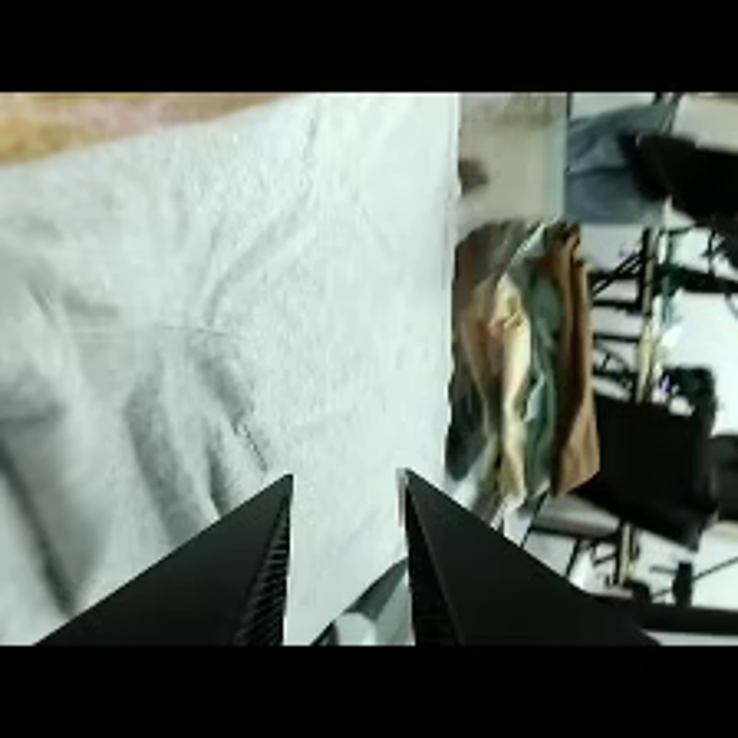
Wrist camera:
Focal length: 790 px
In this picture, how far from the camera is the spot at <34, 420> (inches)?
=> 12.3 in
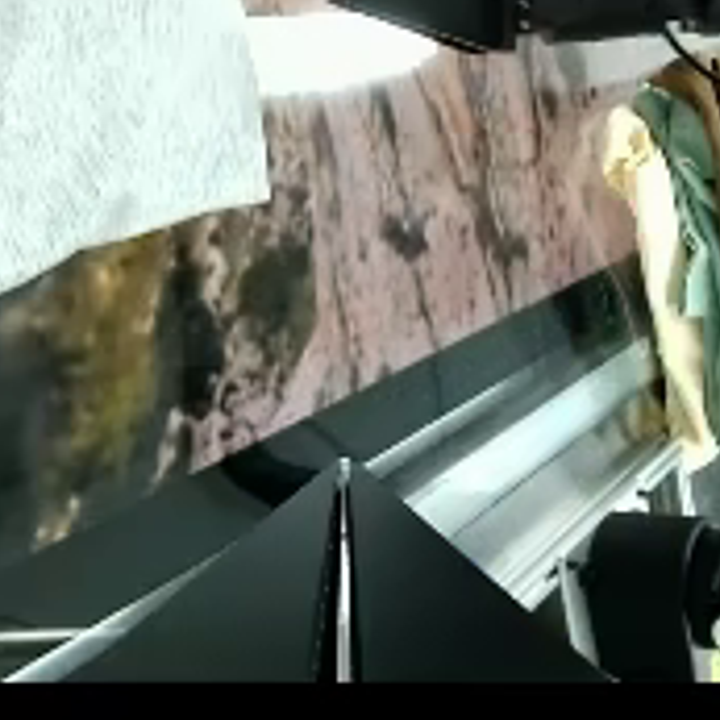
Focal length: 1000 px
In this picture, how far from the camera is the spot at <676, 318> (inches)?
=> 32.9 in
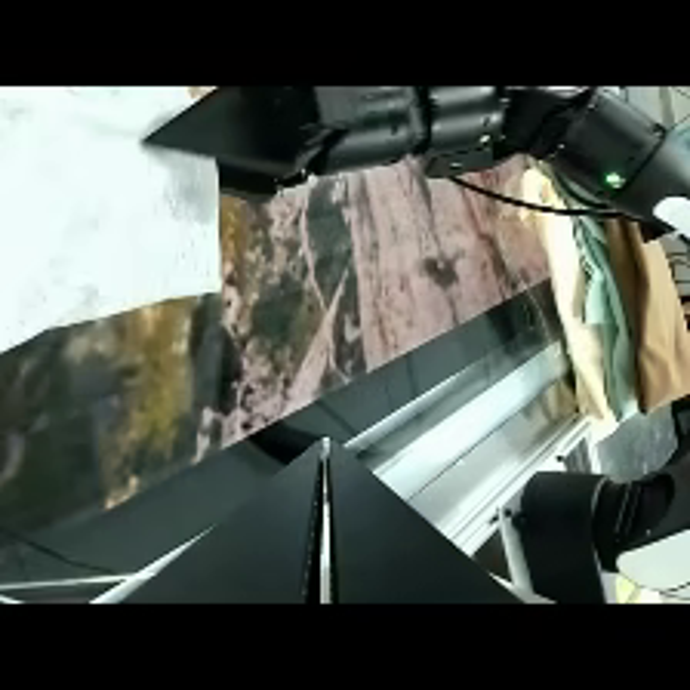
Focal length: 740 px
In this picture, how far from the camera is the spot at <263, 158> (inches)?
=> 15.2 in
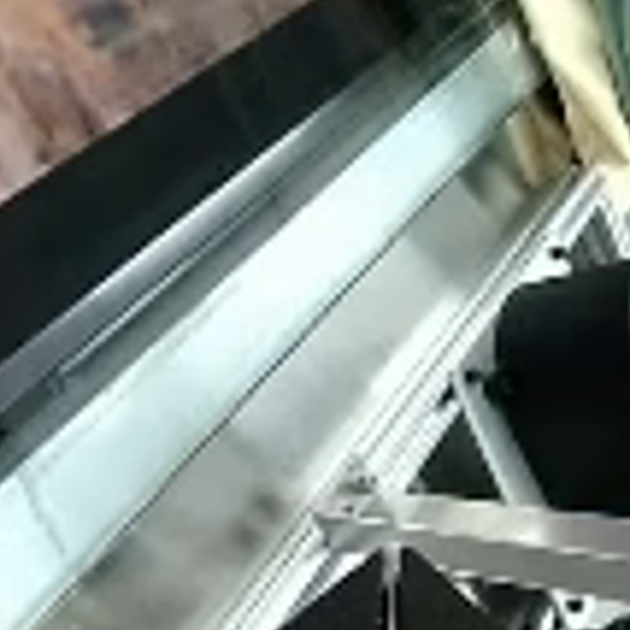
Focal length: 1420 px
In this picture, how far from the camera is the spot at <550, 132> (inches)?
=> 31.4 in
